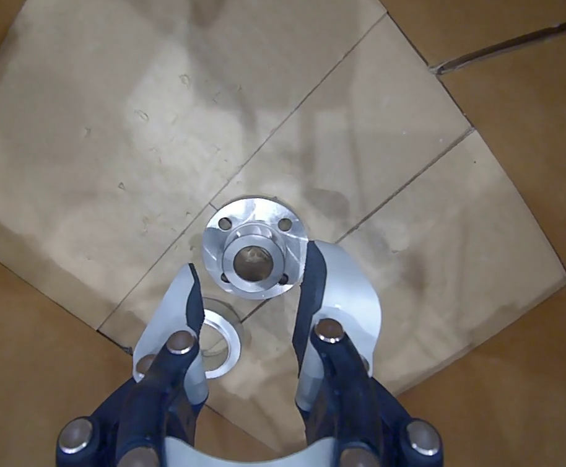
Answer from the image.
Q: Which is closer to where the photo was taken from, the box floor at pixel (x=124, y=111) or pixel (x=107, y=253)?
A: The box floor at pixel (x=124, y=111).
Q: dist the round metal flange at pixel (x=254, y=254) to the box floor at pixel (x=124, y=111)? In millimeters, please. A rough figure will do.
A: 93 mm.
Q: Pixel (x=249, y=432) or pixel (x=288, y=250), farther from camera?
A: Pixel (x=249, y=432).
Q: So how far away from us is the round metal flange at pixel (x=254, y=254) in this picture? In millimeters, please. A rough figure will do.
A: 159 mm.
